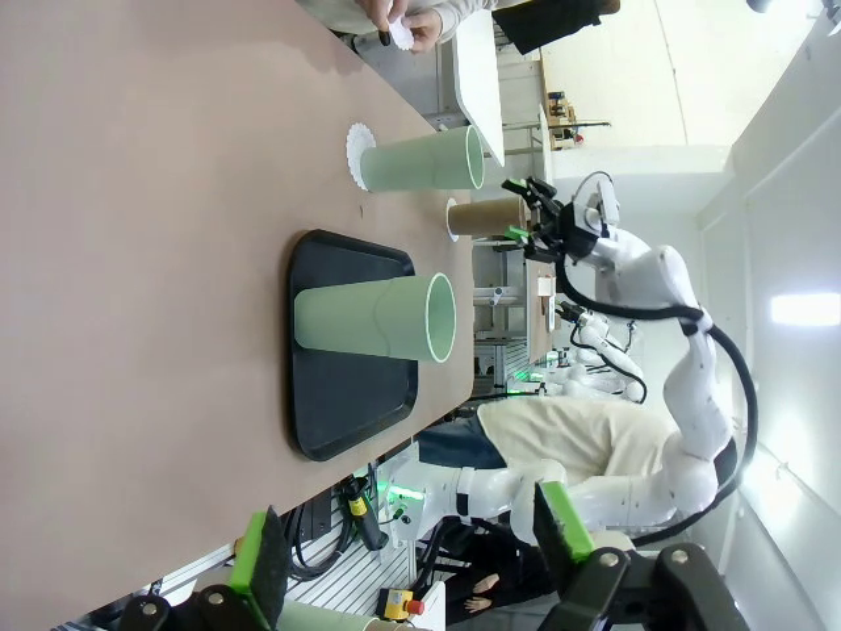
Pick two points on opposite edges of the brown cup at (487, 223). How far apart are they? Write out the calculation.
True span ≈ 7.6 cm
Opposite edges: (485, 201), (489, 236)
Apparent span = √((489 − 485)² + (236 − 201)²) = 35 px
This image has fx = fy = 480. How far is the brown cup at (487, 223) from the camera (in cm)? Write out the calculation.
Distance = focal length × true span ÷ apparent span = 480 × 7.6 ÷ 35 = 104.2 cm
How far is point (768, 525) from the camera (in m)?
2.317
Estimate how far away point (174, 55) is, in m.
0.310
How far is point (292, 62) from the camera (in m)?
0.463
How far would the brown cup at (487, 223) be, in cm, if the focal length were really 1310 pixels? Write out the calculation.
Distance = focal length × true span ÷ apparent span = 1310 × 7.6 ÷ 35 = 284.5 cm
